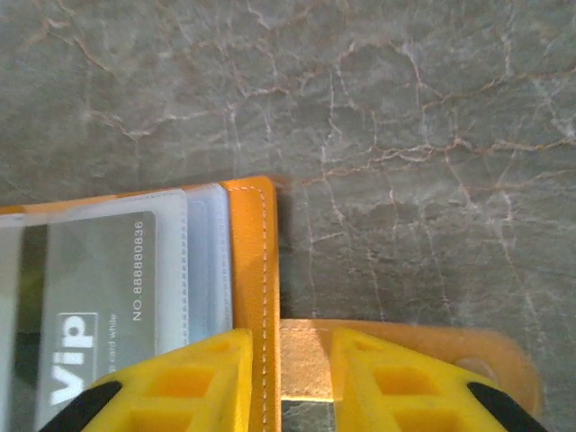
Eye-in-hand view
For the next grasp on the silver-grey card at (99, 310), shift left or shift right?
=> left
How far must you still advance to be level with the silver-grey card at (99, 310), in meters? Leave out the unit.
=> 0.009
